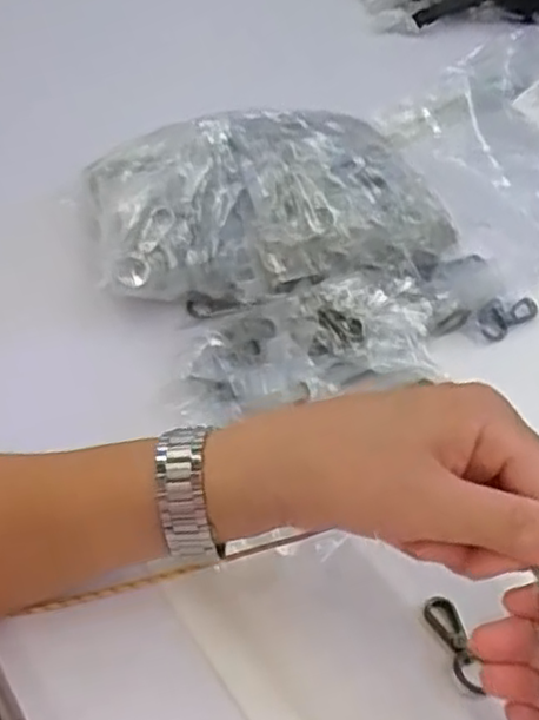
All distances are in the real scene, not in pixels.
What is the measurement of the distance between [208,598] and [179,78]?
3.817 feet

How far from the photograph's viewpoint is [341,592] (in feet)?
1.355

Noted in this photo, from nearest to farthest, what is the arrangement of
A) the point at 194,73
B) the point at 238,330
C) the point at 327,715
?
the point at 327,715, the point at 238,330, the point at 194,73

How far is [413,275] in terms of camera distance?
53.9 centimetres

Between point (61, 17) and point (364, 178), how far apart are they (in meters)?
0.829

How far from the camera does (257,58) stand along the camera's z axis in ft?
4.644

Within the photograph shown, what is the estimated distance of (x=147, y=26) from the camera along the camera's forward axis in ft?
4.185

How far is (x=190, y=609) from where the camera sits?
15.57 inches

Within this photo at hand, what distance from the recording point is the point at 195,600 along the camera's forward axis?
1.310 feet

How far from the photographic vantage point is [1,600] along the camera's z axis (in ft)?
1.212

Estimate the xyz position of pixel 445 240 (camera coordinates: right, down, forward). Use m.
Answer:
(0.116, -0.078, 0.554)

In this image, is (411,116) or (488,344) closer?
(488,344)

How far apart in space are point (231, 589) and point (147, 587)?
0.140 feet

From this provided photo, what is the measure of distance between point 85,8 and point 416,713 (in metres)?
1.121

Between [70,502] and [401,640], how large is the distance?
0.582 ft

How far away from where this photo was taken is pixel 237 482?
0.340m

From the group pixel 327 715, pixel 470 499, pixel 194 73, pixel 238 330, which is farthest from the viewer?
pixel 194 73

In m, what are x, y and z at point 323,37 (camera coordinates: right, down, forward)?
(0.087, -0.533, 1.392)

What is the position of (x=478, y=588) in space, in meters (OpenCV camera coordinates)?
(0.105, 0.115, 0.410)

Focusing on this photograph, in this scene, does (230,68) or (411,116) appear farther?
(230,68)

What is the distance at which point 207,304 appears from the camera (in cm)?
55.5

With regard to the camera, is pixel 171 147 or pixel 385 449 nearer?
pixel 385 449
